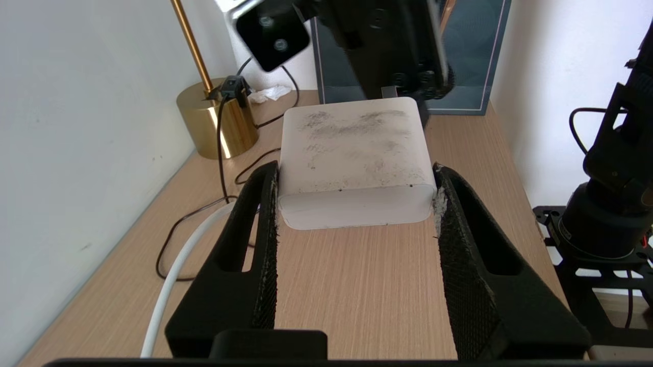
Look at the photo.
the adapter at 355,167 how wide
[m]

Approximately 0.056 meters

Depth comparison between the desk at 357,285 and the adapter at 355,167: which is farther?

The desk

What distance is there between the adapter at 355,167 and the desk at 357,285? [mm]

Approximately 296 millimeters

